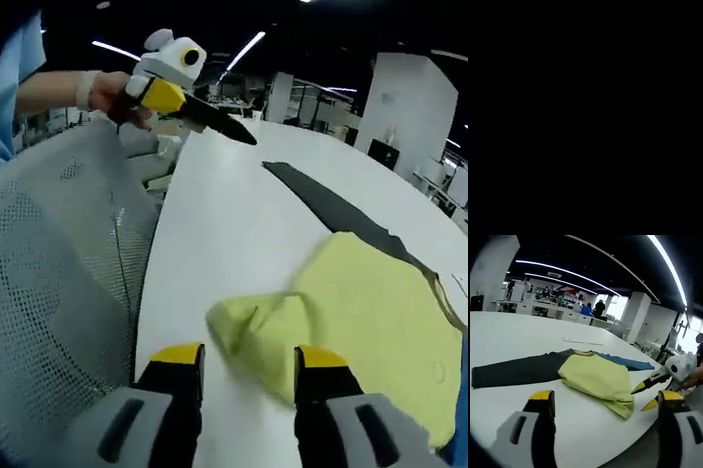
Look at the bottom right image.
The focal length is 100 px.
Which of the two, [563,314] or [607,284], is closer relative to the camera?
[563,314]

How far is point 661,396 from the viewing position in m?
0.080

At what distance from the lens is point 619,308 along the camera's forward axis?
5.030 metres

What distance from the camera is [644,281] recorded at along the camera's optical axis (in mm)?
2587

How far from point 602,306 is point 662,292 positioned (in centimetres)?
287.8

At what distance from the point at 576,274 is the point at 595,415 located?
5277 millimetres

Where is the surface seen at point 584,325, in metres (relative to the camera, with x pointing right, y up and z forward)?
(-0.032, 0.311, 1.209)

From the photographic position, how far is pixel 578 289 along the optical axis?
554.2 cm

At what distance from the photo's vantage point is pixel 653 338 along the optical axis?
4142mm

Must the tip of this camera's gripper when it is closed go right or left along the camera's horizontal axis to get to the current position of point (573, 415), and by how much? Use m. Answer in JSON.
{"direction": "left", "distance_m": 0.058}

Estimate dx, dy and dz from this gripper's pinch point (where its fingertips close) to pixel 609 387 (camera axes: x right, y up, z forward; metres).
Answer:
(0.047, -0.064, 0.173)

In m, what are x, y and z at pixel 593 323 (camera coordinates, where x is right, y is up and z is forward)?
(0.208, 0.805, 2.935)

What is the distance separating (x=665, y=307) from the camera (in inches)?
137.45

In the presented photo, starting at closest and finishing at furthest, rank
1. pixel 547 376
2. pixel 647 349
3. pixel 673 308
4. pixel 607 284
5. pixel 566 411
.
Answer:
1. pixel 566 411
2. pixel 547 376
3. pixel 647 349
4. pixel 673 308
5. pixel 607 284

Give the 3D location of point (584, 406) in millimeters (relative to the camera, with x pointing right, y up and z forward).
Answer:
(-11, -139, 234)

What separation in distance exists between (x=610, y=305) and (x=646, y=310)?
7.574ft

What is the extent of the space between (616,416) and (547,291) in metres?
5.846

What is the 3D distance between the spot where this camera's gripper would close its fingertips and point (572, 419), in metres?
0.136

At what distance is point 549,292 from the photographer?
4565mm

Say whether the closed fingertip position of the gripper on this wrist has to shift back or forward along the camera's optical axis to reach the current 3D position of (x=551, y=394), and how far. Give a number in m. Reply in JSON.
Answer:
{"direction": "back", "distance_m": 0.020}

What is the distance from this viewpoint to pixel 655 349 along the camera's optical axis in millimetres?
2128

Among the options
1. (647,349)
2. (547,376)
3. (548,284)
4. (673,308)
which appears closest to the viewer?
(547,376)

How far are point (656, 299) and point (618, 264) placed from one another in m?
2.621

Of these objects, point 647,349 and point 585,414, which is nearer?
point 585,414

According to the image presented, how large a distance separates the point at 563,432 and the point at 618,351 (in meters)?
0.633

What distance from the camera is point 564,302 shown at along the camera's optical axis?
5235 mm

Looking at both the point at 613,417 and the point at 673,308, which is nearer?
the point at 613,417
